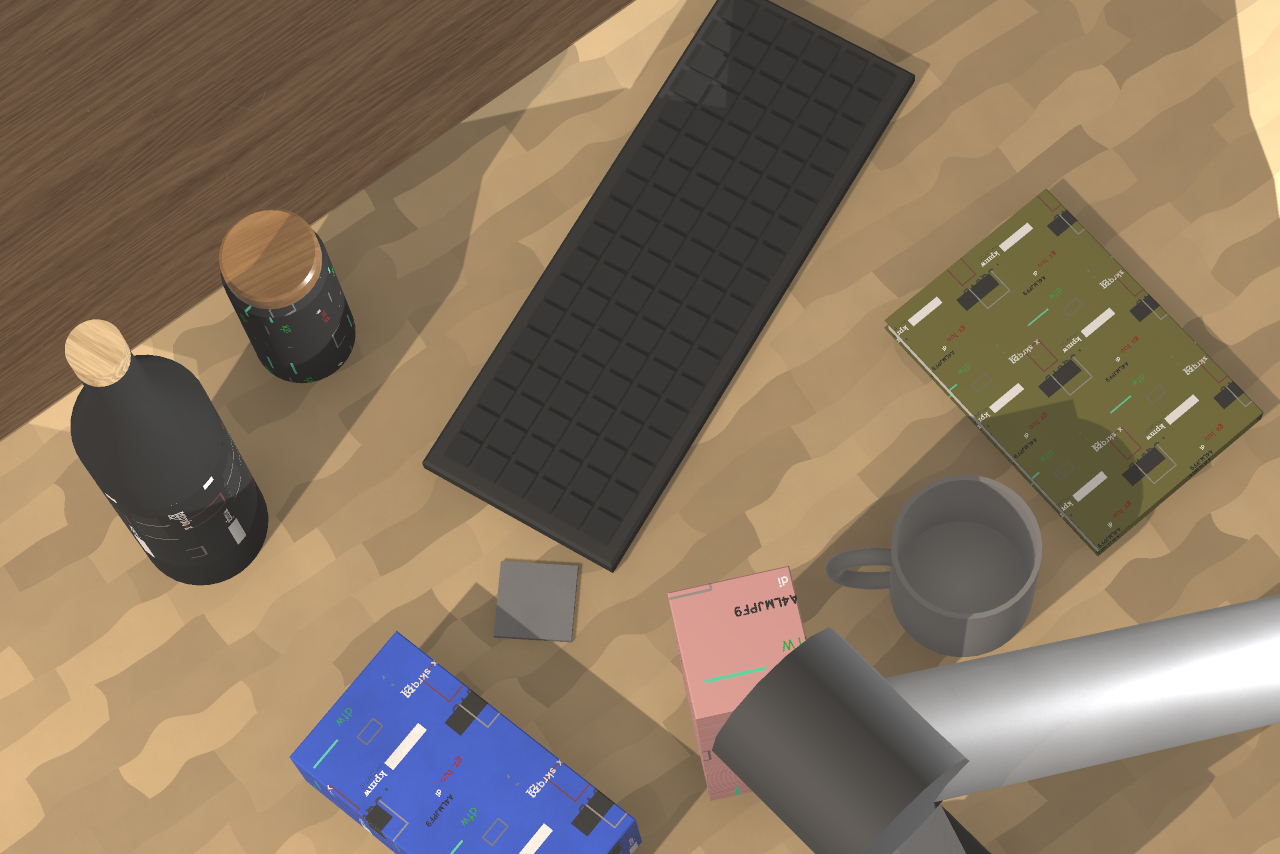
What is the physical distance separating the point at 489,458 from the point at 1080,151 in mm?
403

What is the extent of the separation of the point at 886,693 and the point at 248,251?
683 mm

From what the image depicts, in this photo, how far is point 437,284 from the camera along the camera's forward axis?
197.1 cm

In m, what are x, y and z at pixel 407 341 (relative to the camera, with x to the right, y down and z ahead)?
(-0.139, -0.051, 1.960)

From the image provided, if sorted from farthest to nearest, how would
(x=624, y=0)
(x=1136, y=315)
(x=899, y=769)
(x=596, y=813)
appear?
(x=624, y=0) > (x=1136, y=315) > (x=596, y=813) > (x=899, y=769)

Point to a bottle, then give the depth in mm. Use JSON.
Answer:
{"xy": [163, 459], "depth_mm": 1731}

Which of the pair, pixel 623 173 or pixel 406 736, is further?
pixel 623 173

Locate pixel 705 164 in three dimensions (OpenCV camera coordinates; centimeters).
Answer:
(3.9, -15.7, 196.7)

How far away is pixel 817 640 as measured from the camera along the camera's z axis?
1267 mm

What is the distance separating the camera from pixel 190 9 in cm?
282.1

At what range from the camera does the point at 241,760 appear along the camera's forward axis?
74.15 inches

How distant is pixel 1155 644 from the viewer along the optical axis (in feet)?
4.319

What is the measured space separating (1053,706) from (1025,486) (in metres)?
0.629

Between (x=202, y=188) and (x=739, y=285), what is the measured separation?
937mm

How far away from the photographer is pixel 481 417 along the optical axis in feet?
6.312

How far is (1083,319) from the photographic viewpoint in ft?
6.317

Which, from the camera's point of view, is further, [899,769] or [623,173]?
[623,173]

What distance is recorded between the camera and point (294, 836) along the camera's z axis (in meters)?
1.867

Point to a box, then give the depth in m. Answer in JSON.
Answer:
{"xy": [450, 769], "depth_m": 1.811}
